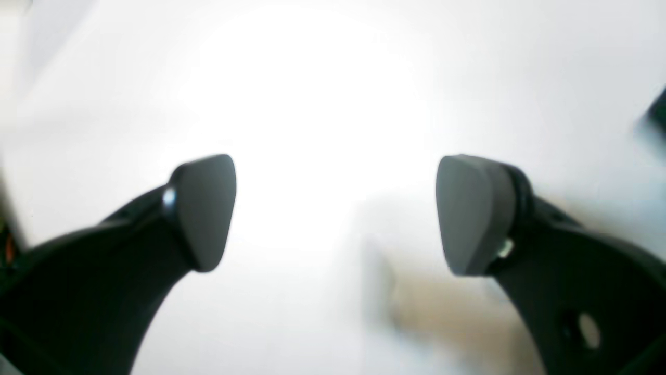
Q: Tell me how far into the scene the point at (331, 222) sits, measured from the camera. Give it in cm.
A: About 23 centimeters
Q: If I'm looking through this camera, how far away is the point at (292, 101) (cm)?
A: About 24 centimeters
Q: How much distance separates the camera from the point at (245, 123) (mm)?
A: About 253 millimeters
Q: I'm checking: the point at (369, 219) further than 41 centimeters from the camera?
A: No
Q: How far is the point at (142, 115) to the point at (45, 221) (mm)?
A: About 231 millimeters
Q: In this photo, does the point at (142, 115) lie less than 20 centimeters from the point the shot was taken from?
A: No
